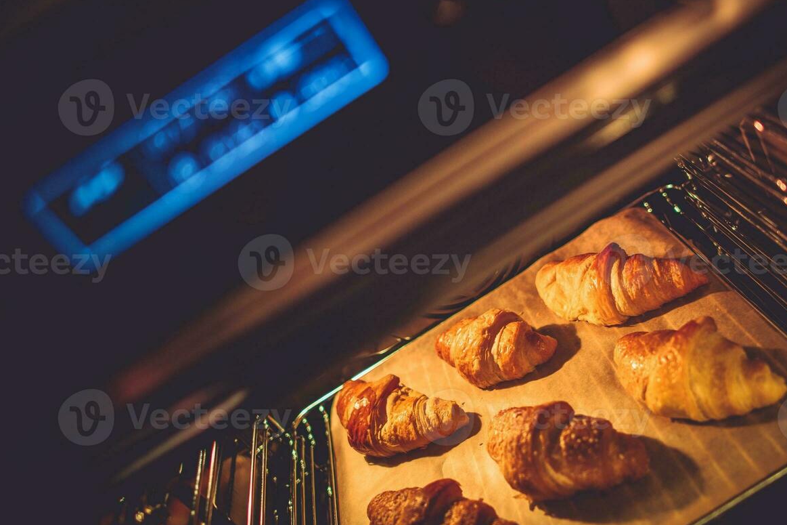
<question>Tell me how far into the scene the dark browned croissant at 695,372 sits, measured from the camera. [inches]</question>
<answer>around 18.4 in</answer>
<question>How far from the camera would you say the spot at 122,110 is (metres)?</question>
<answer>around 0.360 m</answer>
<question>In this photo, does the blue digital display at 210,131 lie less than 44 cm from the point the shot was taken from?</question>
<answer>yes</answer>
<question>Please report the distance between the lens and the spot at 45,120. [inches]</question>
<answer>around 14.3 in</answer>
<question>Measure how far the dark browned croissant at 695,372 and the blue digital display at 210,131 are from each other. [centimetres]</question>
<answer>around 32.3 cm</answer>
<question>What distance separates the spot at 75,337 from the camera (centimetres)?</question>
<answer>around 38.7 cm</answer>
